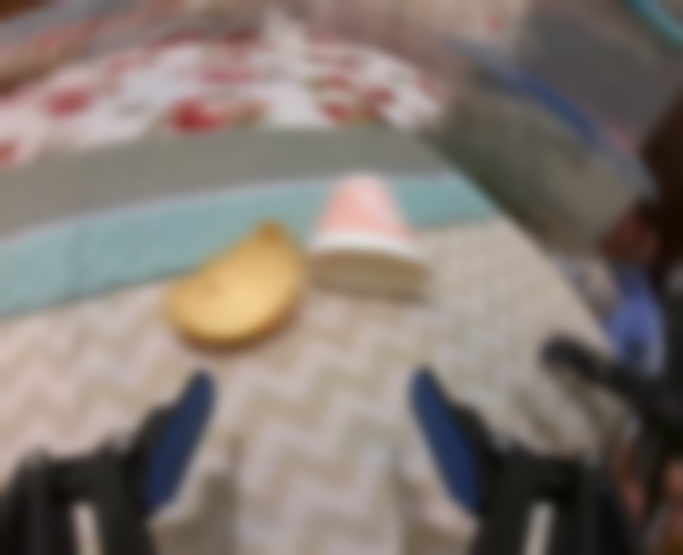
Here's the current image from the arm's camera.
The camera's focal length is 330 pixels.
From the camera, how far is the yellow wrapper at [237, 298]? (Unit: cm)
18.4 cm
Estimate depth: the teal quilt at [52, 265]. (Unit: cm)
17.0 cm
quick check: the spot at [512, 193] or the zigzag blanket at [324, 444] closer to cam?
the zigzag blanket at [324, 444]
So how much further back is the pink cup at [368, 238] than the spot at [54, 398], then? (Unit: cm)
8.7 cm
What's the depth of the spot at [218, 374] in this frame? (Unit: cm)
16.5 cm
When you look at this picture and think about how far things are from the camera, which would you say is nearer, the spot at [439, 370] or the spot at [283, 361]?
the spot at [283, 361]
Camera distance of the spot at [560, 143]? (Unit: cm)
45.7 cm
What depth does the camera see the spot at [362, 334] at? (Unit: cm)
21.3 cm
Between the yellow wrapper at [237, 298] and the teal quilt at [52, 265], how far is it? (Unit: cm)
14.5 cm
